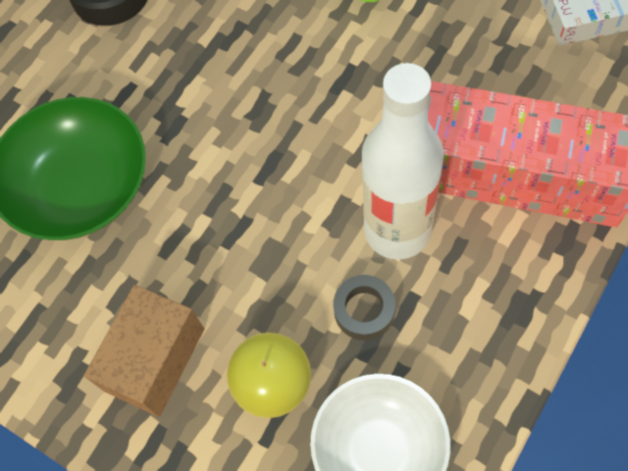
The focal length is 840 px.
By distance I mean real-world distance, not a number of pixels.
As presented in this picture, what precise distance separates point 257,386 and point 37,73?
1.352ft

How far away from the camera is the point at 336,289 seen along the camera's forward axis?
0.73 meters

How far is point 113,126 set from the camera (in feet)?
2.58

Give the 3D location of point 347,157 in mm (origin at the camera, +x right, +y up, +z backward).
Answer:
(31, 72, -780)

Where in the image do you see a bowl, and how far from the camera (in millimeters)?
(69, 168), 790 millimeters

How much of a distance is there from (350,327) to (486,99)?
8.77 inches

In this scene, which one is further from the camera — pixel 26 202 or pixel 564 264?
pixel 26 202

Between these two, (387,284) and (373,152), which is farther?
(387,284)

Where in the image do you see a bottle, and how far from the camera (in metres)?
(401,167), 0.594 metres

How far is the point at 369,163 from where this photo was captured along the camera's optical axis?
0.61m

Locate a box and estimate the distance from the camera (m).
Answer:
[532,153], 0.688 m

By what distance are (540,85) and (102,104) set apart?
410 mm

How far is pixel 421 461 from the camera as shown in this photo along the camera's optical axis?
2.173ft

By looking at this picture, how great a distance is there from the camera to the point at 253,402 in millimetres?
646

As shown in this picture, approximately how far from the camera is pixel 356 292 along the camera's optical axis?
0.72 meters

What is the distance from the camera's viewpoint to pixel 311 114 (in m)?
0.80

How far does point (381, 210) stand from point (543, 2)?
1.053ft

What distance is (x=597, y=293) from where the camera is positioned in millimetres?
713

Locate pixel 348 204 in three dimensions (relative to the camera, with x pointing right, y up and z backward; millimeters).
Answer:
(31, 28, -761)

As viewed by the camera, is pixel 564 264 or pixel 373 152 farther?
pixel 564 264
